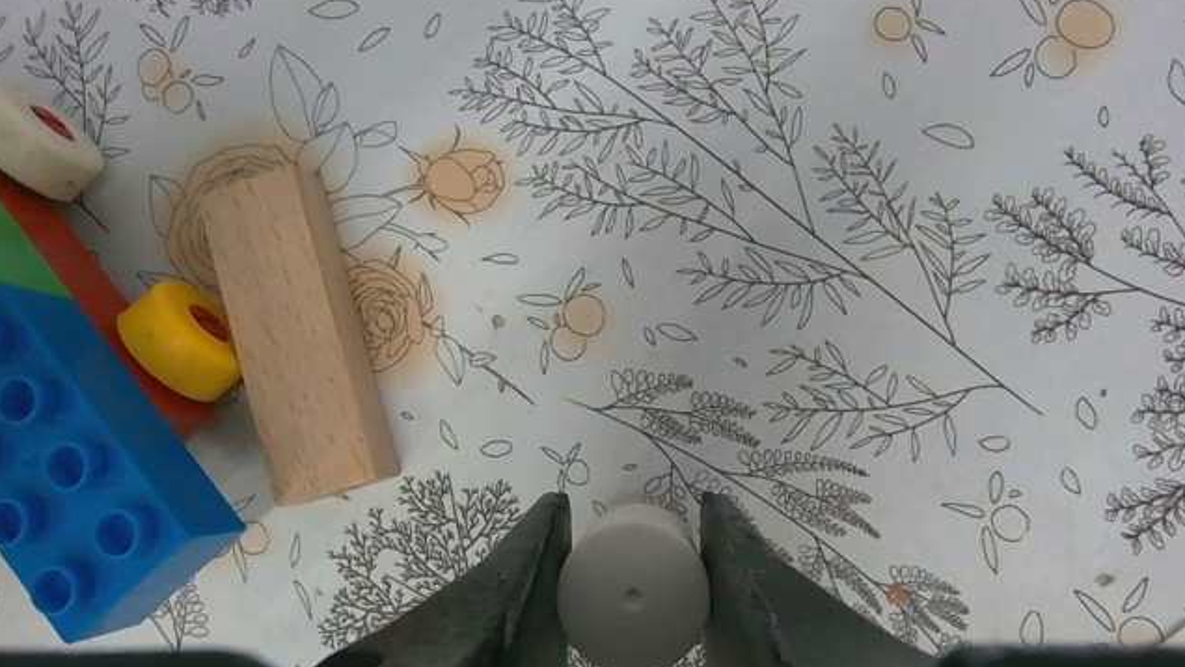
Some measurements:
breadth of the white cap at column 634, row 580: 2.4cm
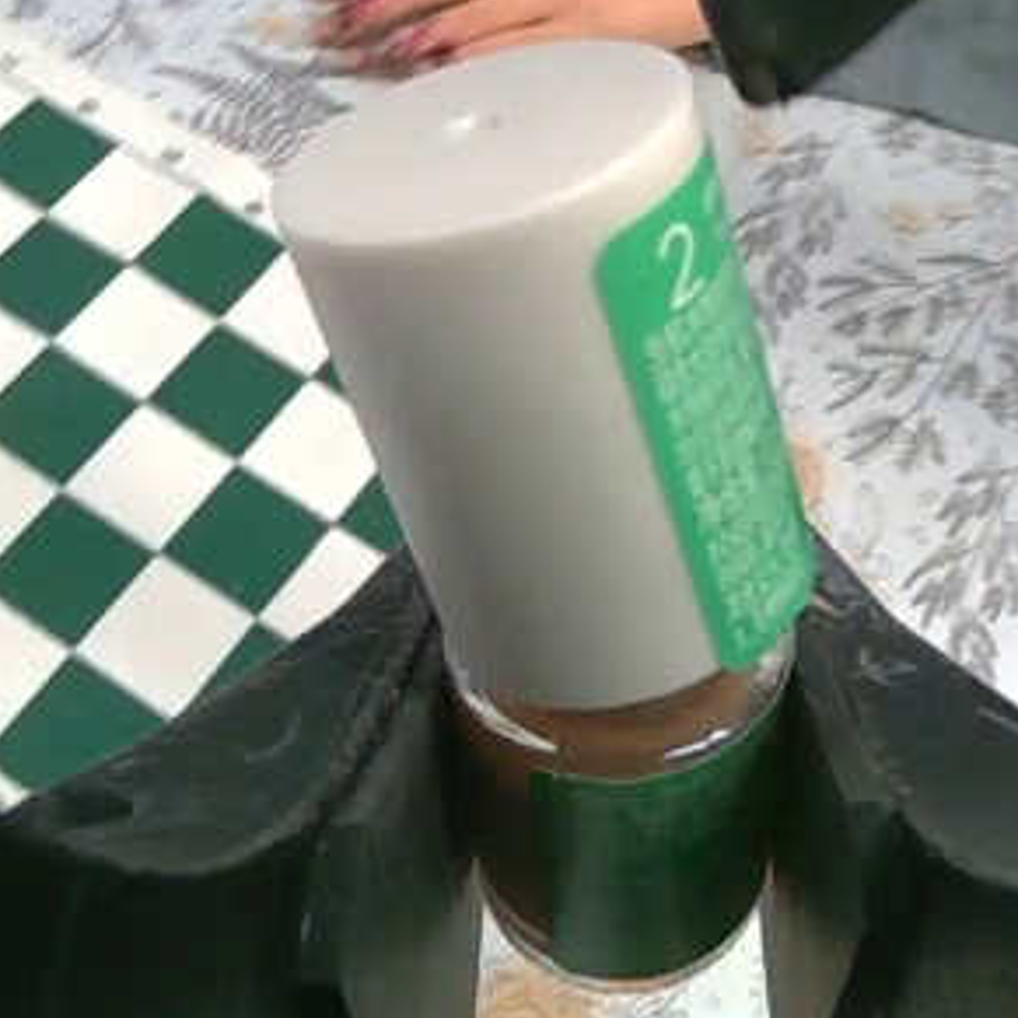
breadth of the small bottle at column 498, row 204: 2.2cm
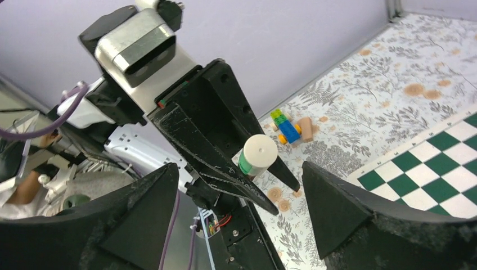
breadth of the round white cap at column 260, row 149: 2.3cm
